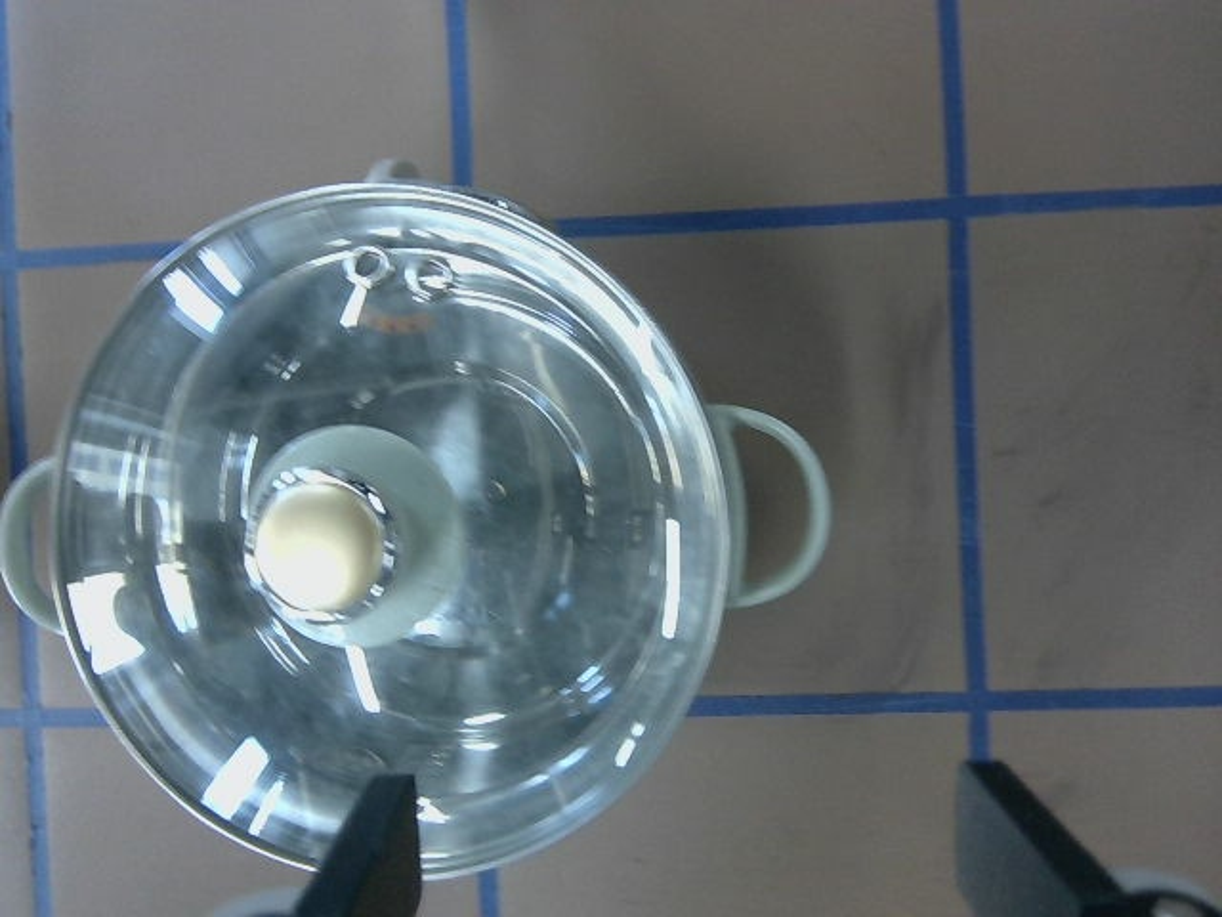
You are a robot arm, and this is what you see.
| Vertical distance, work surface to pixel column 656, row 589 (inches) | 4.9 |
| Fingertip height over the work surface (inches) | 11.2 |
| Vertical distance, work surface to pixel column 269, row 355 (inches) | 4.1 |
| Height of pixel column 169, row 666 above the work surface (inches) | 4.7 |
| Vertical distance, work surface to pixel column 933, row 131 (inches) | 0.0 |
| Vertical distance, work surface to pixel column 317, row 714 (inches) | 4.3 |
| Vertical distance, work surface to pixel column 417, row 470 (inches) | 5.9 |
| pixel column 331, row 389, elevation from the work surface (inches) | 4.0 |
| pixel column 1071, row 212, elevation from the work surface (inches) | 0.0 |
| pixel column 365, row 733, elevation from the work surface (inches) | 4.4 |
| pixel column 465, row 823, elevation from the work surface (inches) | 5.3 |
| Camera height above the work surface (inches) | 17.5 |
